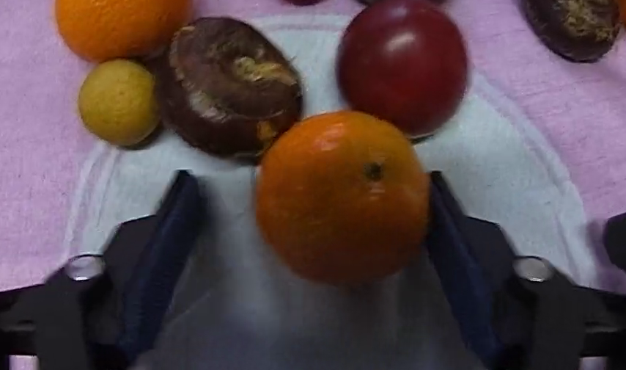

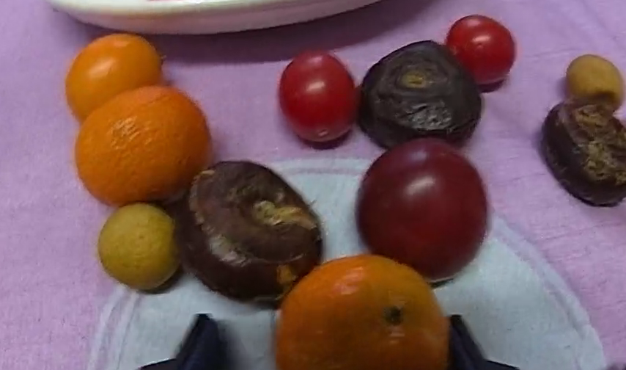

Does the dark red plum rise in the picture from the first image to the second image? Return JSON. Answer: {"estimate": "no"}
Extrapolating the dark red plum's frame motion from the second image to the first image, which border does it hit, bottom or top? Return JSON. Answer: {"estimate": "top"}
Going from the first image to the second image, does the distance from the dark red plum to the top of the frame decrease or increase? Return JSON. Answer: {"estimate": "increase"}
